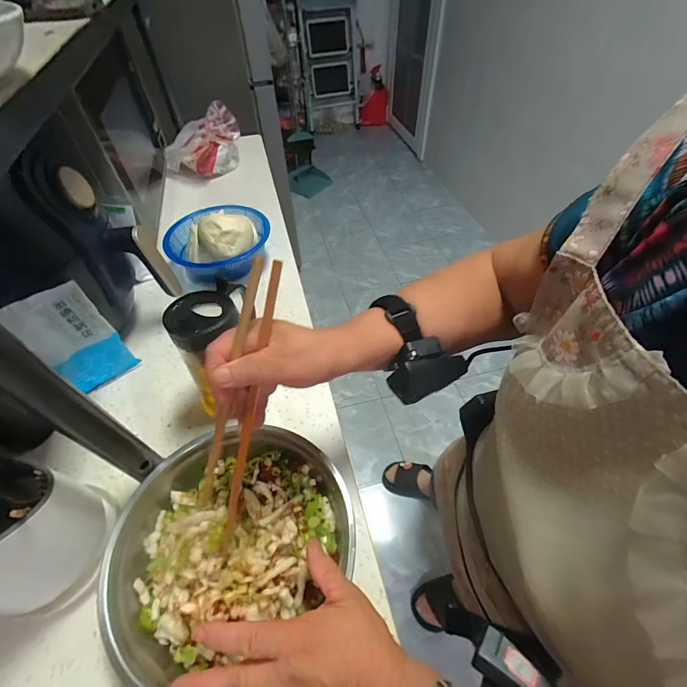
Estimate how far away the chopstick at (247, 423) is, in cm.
28.7
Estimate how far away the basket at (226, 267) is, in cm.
62.1
